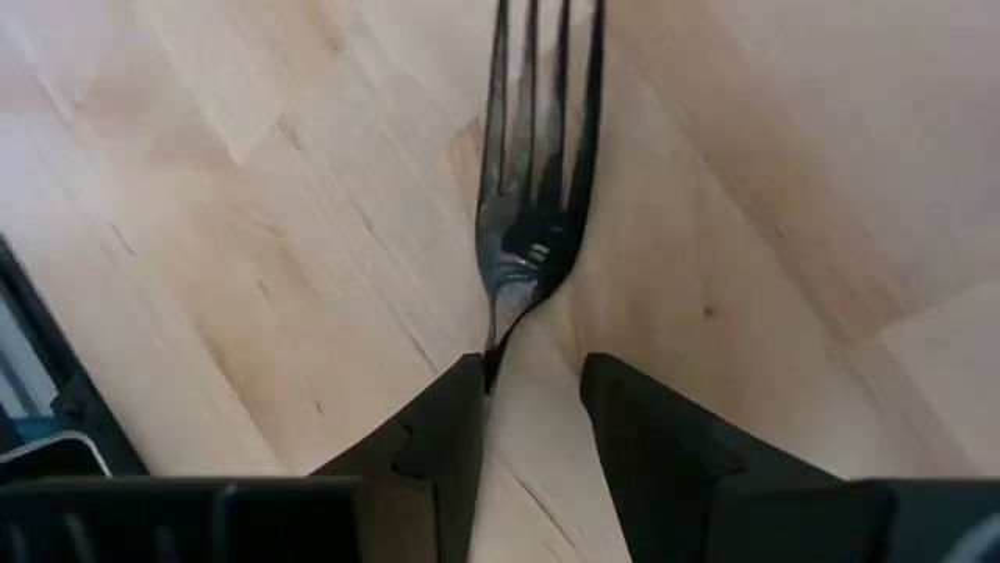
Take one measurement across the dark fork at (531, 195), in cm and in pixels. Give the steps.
Physical size ≈ 2.1 cm
Edges: (480, 190), (589, 201)
Size in the image = √((589 − 480)² + (201 − 190)²) = 110 px
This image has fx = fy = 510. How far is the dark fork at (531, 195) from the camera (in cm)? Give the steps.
Depth = focal length × physical size ÷ size in the image = 510 × 2.1 ÷ 110 = 9.7 cm
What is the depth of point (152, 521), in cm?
3.5
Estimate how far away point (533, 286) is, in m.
0.096
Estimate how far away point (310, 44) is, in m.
0.107
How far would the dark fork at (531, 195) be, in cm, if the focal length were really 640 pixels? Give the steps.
Depth = focal length × physical size ÷ size in the image = 640 × 2.1 ÷ 110 = 12.2 cm
